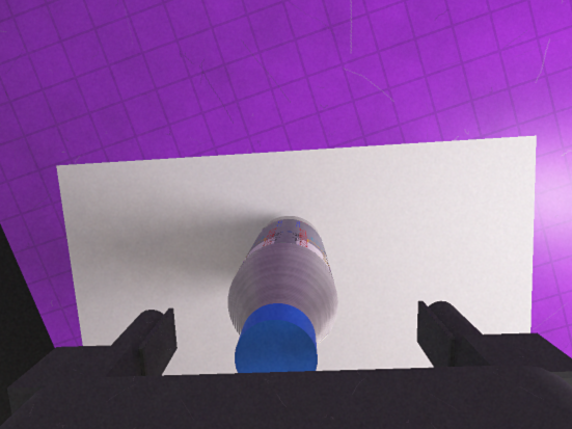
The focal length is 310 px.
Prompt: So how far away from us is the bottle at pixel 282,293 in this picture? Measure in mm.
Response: about 132 mm

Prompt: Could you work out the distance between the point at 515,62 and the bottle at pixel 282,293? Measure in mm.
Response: about 246 mm

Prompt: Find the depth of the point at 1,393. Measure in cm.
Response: about 49.8 cm

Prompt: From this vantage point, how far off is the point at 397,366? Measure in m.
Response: about 0.269 m

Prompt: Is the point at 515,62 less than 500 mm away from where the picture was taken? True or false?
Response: true

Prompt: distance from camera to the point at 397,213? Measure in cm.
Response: about 24.7 cm

